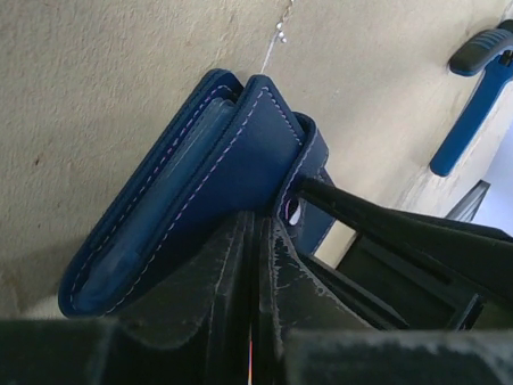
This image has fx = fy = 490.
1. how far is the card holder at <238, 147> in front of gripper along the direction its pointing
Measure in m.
About 0.009 m along the axis.
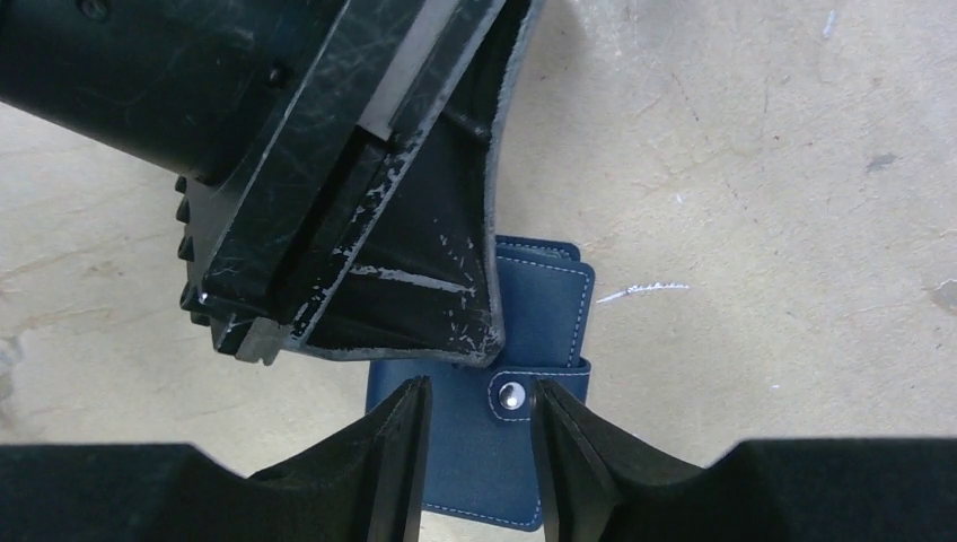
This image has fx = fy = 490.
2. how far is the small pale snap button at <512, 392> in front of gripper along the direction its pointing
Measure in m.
About 0.016 m along the axis.
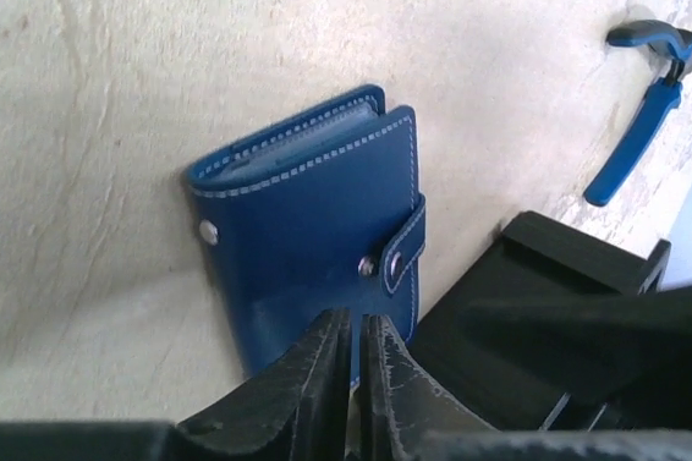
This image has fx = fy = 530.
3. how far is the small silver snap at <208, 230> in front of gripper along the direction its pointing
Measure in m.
About 0.012 m along the axis.
